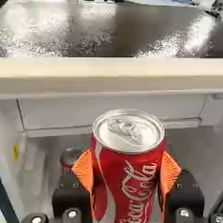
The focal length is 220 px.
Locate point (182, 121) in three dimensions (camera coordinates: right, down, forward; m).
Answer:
(0.145, 0.021, 0.449)

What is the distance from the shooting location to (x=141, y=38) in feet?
1.214

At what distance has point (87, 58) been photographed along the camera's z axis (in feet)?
0.953

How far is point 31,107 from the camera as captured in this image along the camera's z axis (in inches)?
14.27

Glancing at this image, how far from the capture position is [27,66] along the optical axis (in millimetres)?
263

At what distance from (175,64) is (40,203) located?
436mm

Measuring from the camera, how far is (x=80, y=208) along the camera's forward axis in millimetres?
129

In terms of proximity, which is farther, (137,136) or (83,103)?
(83,103)

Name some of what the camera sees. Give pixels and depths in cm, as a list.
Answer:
- can [129, 182]: 14.5 cm
- fridge [23, 77]: 24.7 cm

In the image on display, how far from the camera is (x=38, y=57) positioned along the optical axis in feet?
0.931

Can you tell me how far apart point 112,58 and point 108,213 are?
0.644ft

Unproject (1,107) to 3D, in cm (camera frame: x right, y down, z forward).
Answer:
(-14.6, -0.5, 31.0)

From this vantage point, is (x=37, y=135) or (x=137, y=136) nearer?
(x=137, y=136)

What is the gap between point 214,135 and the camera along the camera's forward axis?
1.565ft

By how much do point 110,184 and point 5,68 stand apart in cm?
18.3

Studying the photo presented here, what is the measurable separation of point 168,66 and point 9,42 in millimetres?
214

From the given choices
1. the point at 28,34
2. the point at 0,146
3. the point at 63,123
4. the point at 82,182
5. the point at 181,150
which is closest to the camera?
the point at 82,182

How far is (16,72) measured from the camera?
24.9cm
